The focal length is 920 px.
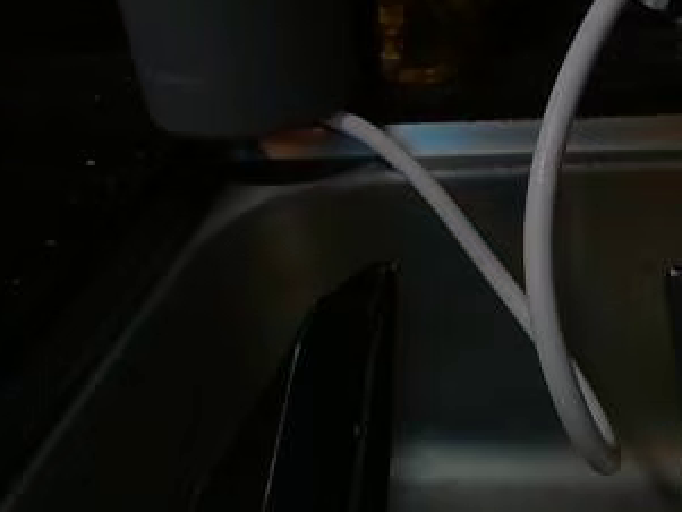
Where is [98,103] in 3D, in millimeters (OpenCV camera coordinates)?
(-135, -87, 529)

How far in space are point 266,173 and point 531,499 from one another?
235mm

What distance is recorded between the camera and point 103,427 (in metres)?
0.35

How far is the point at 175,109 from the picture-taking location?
0.45m

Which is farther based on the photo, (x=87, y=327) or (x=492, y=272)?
(x=492, y=272)

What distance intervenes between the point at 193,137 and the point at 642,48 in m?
0.25

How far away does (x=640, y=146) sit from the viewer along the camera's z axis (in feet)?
1.46

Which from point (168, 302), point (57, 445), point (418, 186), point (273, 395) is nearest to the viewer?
point (273, 395)

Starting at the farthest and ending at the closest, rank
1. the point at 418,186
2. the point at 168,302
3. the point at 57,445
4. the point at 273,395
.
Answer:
1. the point at 418,186
2. the point at 168,302
3. the point at 57,445
4. the point at 273,395

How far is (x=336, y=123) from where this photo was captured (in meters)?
0.47

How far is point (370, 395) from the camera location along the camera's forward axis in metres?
0.09

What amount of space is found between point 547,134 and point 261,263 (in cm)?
18.1

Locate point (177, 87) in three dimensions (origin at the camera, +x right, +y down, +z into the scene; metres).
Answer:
(-0.078, -0.081, 0.445)

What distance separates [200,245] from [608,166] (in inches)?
7.94

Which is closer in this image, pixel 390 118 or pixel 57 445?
pixel 57 445

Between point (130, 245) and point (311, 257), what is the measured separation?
4.05 inches

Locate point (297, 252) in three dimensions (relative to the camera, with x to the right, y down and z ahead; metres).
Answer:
(-0.021, -0.002, 0.471)

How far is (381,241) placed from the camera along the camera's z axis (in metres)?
0.48

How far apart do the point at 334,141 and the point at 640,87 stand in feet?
0.53

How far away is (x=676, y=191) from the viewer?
0.44 meters

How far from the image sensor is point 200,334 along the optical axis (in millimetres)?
427

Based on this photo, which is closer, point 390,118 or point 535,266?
point 535,266

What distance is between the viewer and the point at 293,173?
474mm
